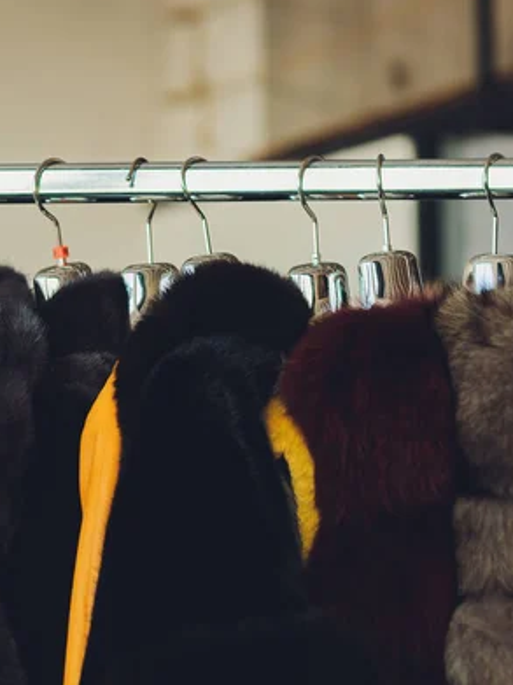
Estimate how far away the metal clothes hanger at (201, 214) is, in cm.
199.0
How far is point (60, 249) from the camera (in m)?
2.022
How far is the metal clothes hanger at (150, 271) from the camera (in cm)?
201.8
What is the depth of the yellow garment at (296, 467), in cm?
183.1
